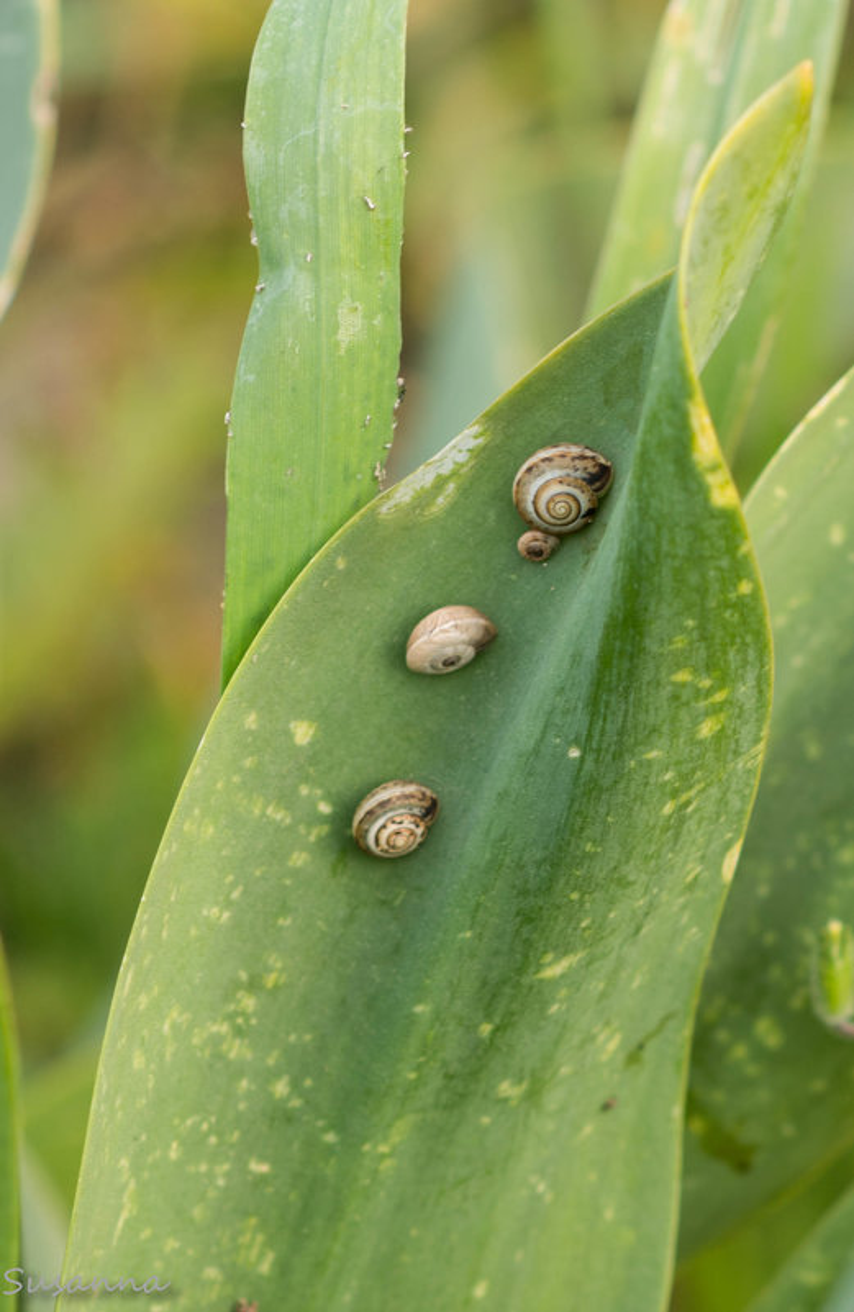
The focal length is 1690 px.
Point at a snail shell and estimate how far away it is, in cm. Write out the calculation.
Location: (561, 487)
Opposite edges: (522, 515), (605, 459)
Apparent size = sqrt((605 - 522)^2 + (515 - 459)^2) = 100 px
Physical size ≈ 1.3 cm
Depth = focal length * physical size / apparent size = 1690 * 1.3 / 100 = 22.0 cm
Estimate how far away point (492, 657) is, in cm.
22.8
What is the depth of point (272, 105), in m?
0.224
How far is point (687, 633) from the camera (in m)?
0.213
